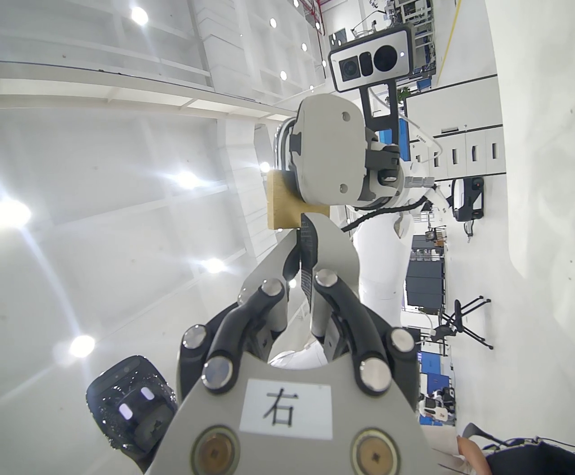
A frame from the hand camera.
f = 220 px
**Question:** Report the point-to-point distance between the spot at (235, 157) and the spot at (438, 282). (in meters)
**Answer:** 4.36m

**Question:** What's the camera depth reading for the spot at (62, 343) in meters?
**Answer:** 2.01m

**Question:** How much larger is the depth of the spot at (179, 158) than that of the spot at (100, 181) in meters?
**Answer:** 0.77m

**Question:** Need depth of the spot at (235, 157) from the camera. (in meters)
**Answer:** 3.80m

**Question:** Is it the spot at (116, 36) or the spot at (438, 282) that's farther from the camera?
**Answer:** The spot at (438, 282)

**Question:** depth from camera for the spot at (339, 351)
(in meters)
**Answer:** 0.08m

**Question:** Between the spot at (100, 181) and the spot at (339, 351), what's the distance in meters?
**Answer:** 3.16m

